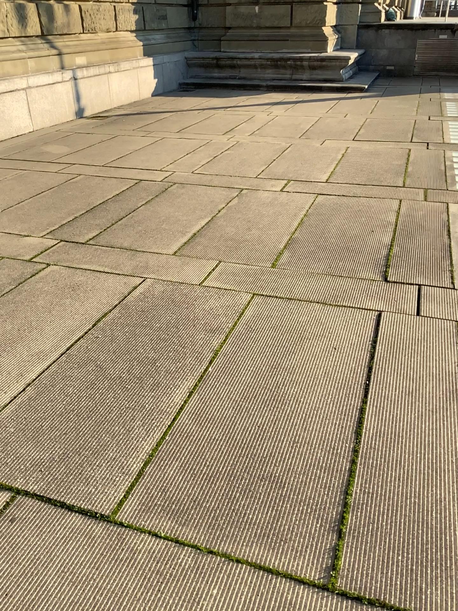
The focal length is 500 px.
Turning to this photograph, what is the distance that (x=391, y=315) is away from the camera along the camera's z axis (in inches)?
111

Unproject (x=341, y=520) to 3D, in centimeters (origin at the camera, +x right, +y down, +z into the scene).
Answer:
(38, 73, 167)

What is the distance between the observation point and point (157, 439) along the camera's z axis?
466mm

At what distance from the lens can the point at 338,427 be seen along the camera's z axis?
206 cm

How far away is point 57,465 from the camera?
1912 millimetres

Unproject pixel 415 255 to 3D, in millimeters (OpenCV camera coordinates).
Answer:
(1293, -300, 3486)

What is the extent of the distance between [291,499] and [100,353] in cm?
126

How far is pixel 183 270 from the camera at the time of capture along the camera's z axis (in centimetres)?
340

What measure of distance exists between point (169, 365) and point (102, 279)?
43.6 inches

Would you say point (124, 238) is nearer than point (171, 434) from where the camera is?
No

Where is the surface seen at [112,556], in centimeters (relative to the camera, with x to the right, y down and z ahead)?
(-36, 79, 155)

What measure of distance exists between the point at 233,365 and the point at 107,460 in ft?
2.55

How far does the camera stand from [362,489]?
178 centimetres

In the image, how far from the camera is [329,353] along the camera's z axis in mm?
2525

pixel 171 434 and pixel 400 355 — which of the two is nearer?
pixel 171 434

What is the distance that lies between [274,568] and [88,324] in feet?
5.88

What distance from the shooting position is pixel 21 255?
3.71 m

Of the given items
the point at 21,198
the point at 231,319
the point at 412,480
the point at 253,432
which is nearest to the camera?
the point at 412,480

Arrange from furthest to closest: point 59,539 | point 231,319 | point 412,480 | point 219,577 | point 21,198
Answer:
point 21,198 → point 231,319 → point 412,480 → point 59,539 → point 219,577

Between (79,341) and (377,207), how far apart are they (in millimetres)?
2866

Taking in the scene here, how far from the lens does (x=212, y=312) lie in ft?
9.51

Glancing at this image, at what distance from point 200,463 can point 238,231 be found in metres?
2.38

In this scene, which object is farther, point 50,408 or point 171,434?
point 50,408
